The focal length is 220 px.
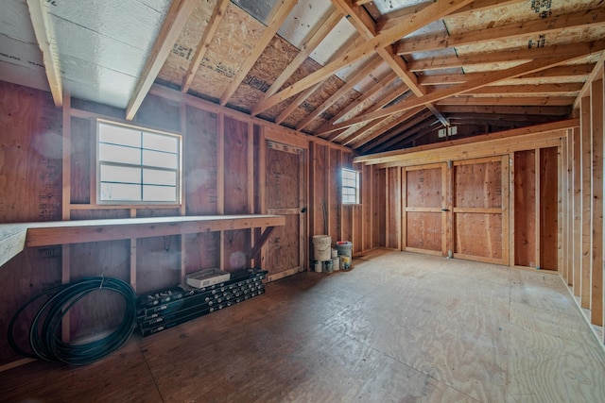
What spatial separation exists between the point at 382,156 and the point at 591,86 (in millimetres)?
3020

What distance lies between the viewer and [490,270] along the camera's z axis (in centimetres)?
435

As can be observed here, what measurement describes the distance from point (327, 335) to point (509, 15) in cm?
354

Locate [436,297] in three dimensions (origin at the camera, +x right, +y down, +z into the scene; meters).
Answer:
(1.86, 1.34, 3.10)

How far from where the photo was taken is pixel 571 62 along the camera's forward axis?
2557 millimetres

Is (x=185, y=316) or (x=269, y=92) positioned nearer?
(x=185, y=316)

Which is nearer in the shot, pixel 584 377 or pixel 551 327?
pixel 584 377

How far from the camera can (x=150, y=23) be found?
163 cm

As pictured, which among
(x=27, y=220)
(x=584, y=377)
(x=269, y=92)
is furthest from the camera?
(x=269, y=92)

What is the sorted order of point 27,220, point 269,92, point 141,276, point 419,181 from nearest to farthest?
point 27,220 < point 141,276 < point 269,92 < point 419,181

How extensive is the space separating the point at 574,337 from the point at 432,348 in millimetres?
1485

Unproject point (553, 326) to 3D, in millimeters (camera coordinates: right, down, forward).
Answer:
(2689, 1337, 2395)

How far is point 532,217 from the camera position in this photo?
443cm

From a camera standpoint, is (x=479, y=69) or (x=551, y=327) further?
(x=479, y=69)

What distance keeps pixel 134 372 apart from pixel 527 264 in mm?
6403

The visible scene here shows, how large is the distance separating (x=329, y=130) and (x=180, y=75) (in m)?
2.60

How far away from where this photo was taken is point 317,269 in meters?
4.35

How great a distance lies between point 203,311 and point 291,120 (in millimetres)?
3280

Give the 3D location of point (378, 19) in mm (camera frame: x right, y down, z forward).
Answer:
(777, -1862, 2281)

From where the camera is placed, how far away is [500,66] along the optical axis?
283 cm

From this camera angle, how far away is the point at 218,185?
126 inches

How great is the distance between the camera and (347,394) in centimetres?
156

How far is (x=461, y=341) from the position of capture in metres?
2.13
